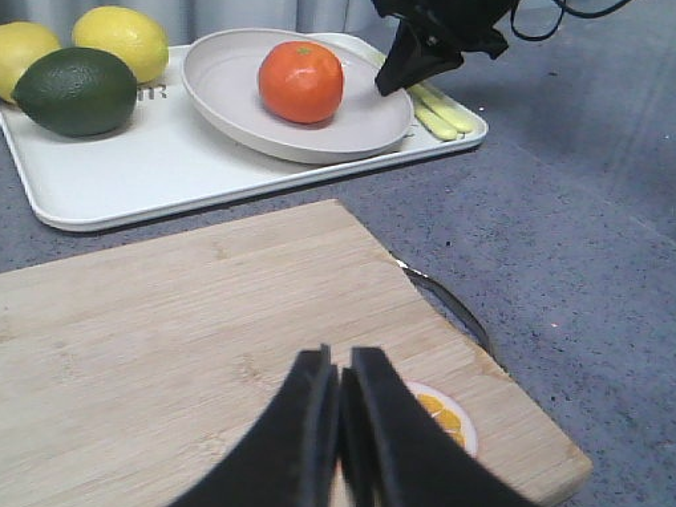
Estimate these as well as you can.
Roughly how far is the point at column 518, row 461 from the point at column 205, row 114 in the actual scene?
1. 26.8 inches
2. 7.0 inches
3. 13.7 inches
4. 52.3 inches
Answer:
3
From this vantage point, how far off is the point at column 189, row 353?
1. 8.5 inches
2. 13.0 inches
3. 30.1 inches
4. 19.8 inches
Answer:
2
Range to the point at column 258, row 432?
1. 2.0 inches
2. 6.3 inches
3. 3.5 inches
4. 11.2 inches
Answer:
3
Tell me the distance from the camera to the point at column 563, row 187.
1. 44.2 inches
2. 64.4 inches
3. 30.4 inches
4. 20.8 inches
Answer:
4
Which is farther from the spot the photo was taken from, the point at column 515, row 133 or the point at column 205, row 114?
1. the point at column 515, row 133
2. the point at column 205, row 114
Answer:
1
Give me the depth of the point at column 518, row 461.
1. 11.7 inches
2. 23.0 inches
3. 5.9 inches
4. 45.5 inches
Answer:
1
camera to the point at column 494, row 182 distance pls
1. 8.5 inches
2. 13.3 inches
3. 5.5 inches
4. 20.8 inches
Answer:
4
